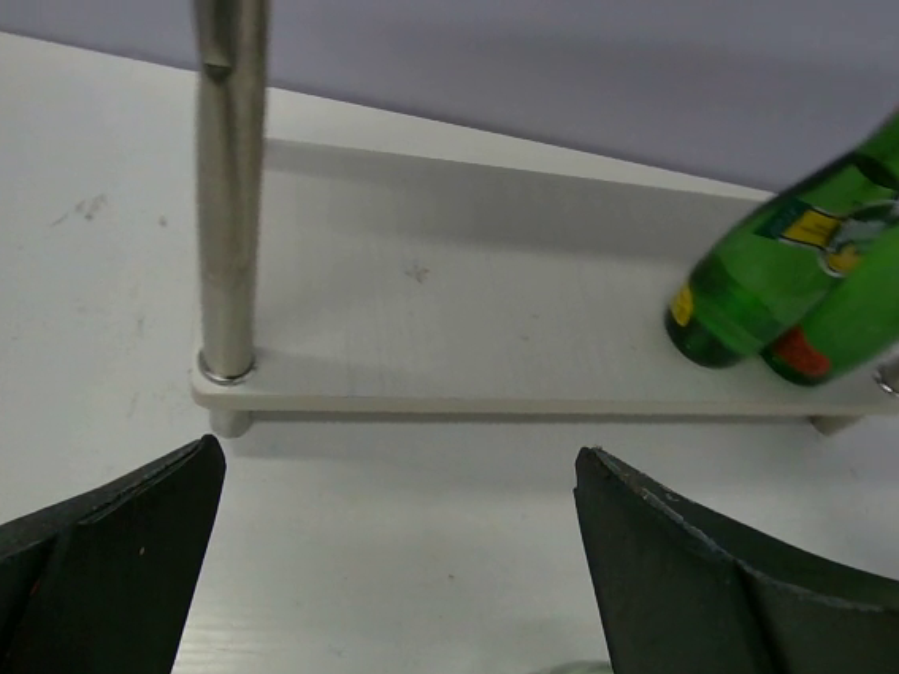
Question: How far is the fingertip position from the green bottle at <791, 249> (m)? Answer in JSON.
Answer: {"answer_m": 0.282}

